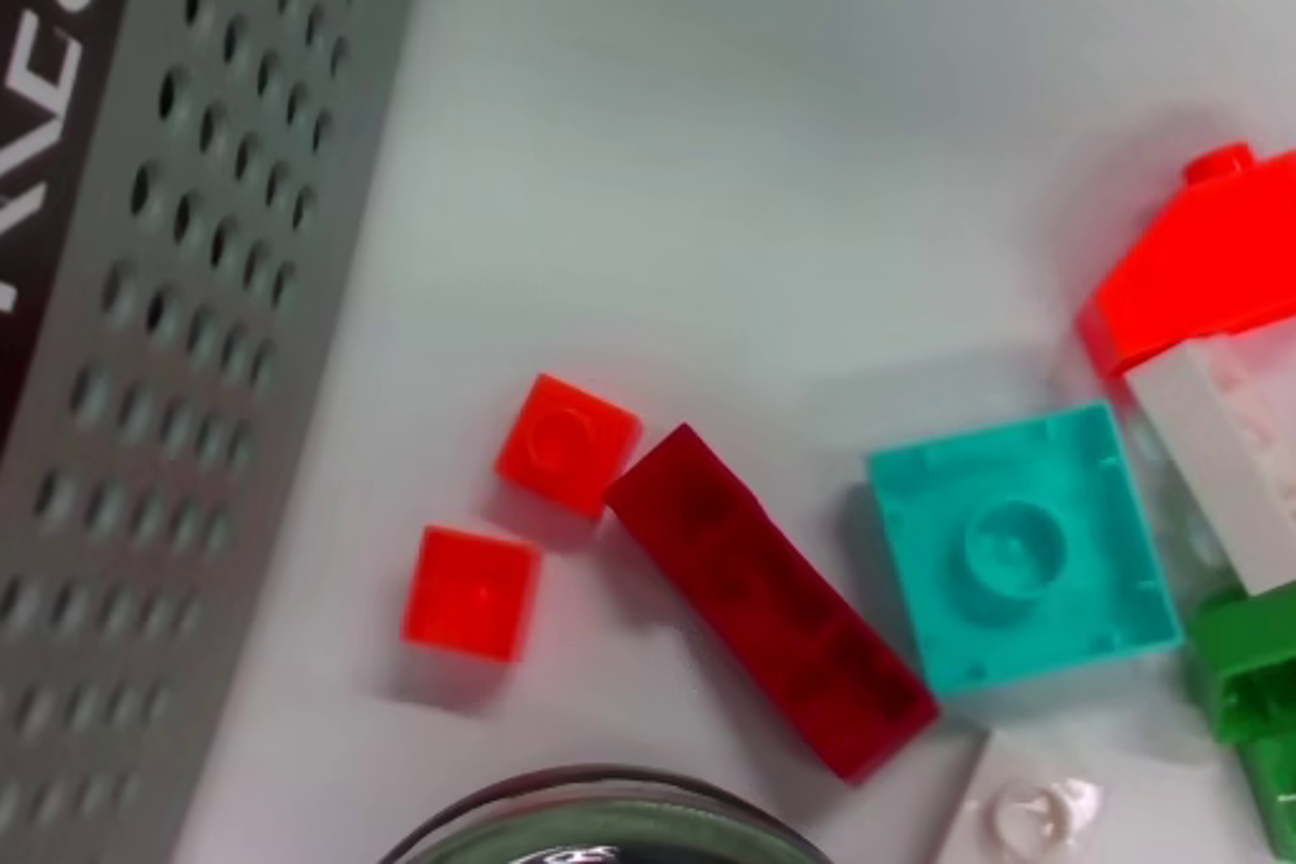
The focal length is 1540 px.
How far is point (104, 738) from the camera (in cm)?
16.9
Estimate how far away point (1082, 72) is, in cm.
22.1
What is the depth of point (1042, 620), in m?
0.196
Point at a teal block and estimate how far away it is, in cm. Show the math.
Position in the image: (1014, 546)
Edges: (898, 580), (1146, 522)
Span in the image = sqrt((1146 - 898)^2 + (580 - 522)^2) = 255 px
Physical span: about 3.1 cm
Distance from the camera = focal length * physical span / span in the image = 1540 * 3.1 / 255 = 18.7 cm
